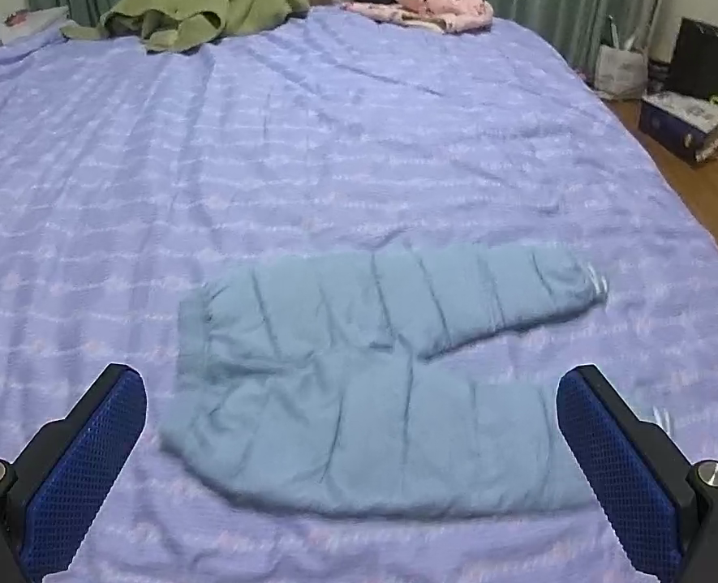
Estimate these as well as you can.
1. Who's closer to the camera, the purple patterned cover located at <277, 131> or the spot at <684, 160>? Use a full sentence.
Of the purple patterned cover located at <277, 131> and the spot at <684, 160>, the lower depth value goes to the purple patterned cover located at <277, 131>.
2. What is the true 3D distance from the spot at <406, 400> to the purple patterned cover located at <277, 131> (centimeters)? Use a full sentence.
As the crow flies, the spot at <406, 400> to the purple patterned cover located at <277, 131> is 54.4 centimeters.
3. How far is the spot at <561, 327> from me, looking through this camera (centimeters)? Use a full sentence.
In camera coordinates, the spot at <561, 327> has a depth of 57.8 centimeters.
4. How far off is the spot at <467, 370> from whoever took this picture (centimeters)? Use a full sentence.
The estimated depth of the spot at <467, 370> from the camera is 53.0 centimeters.
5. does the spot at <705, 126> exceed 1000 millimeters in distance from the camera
Yep.
